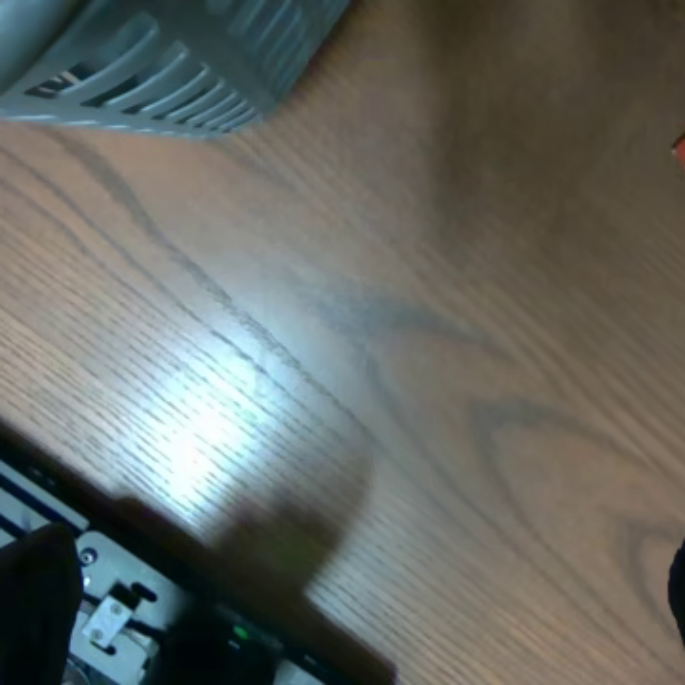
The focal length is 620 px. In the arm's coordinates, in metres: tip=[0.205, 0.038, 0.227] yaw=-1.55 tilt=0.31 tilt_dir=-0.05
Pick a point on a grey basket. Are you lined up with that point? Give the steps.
Grey basket: at (168, 67)
Where the gripper would land: (363, 341)
Error right in the picture ≈ -0.047 m
Error up in the picture ≈ 0.090 m
Picture right, in the arm's axes = (cos(yaw), sin(yaw)) = (cos(-1.55), sin(-1.55)) = (0.021, -1.000)
Picture up, in the arm's axes = (-sin(yaw), cos(yaw)) = (1.000, 0.021)
Move = error right · picture right + error up · picture up = -0.047 · (0.021, -1.000) + 0.090 · (1.000, 0.021) = (0.089, 0.049) m
Target = tip + move = (0.205, 0.038) + (0.089, 0.049) = (0.294, 0.087) m
Distance to move = √(0.089² + 0.049²) = 0.102 m
Lined up (within 0.02 m)? 0.102 ≥ 0.02, so no
